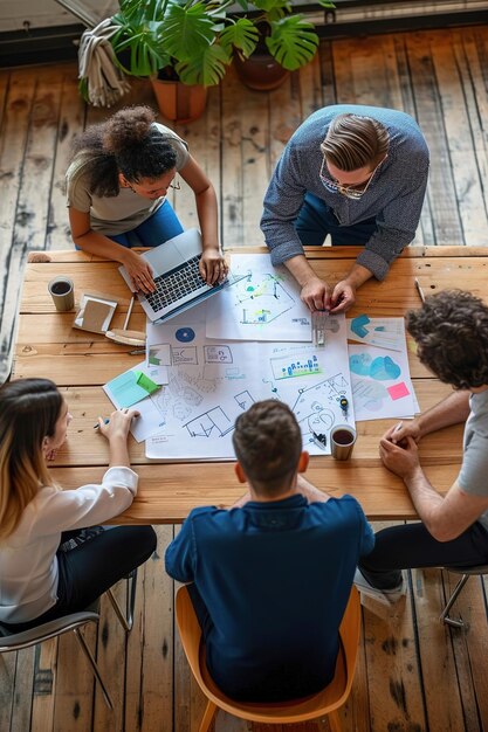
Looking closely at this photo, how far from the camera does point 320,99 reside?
3.83m

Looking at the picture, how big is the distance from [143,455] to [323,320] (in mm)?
666

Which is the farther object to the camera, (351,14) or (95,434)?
(351,14)

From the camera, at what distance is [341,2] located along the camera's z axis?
12.7ft

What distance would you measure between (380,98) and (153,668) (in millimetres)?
2890

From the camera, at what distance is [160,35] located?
310 centimetres

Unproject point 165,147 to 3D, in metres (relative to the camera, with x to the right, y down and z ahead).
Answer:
(-0.24, -0.66, 2.26)

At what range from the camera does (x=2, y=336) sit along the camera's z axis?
126 inches

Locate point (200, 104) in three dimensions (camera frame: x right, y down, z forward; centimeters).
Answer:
(-21, -129, 370)

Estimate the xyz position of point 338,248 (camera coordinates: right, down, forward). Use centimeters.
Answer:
(30, -37, 239)

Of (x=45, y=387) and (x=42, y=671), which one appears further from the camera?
(x=42, y=671)

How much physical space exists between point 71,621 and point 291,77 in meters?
3.02

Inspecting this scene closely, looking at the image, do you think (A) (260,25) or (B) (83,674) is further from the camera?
(A) (260,25)

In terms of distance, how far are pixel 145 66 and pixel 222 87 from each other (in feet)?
2.23

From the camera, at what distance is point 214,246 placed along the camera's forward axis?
238 centimetres

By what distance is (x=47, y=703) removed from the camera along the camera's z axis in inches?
94.9

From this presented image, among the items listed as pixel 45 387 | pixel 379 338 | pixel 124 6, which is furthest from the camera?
pixel 124 6

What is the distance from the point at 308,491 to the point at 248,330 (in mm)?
553

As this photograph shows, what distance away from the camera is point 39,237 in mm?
3453

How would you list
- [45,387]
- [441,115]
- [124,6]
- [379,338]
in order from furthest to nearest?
[441,115] > [124,6] > [379,338] > [45,387]

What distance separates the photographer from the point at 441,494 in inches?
76.2

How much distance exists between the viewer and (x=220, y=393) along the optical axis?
2102mm

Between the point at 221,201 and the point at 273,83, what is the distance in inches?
30.0
